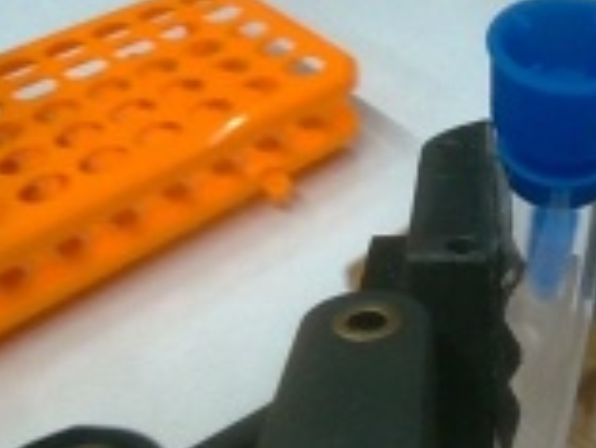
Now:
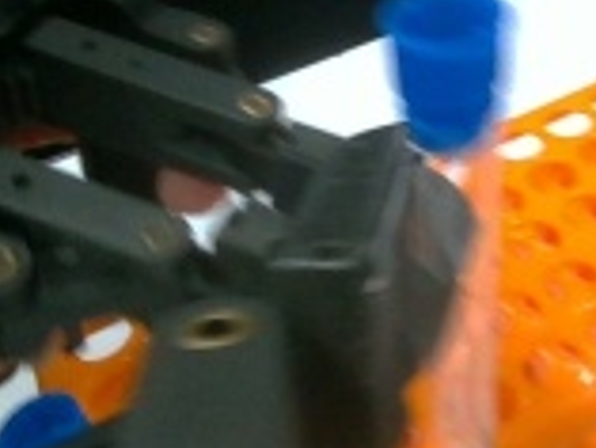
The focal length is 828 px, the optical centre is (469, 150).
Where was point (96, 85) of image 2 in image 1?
out of view
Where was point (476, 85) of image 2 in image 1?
moved
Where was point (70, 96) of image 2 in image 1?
out of view
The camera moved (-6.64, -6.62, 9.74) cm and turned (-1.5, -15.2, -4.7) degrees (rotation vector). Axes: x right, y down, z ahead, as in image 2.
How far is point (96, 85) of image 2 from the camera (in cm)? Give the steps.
In image 1: out of view, so can't triangulate
Depth: about 15.7 cm
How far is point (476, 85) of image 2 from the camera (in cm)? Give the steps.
In image 1: it moved, so can't triangulate
Depth: about 10.7 cm
